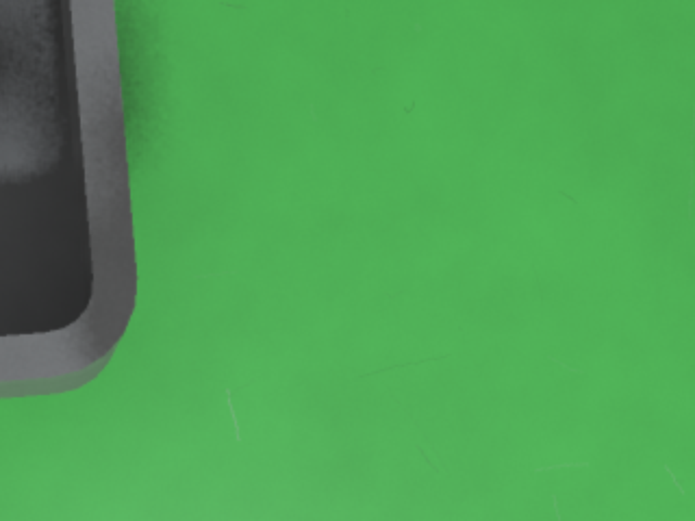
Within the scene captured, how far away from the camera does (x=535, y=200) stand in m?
0.307

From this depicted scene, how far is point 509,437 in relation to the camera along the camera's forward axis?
29.4 centimetres

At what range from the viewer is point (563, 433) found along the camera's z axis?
0.978 ft

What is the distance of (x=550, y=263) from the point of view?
0.305 metres

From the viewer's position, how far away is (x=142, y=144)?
0.282m

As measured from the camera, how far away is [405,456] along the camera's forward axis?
0.286m

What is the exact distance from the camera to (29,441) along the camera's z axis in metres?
0.263

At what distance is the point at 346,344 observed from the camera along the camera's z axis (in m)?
0.287

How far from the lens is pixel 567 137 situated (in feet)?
1.023
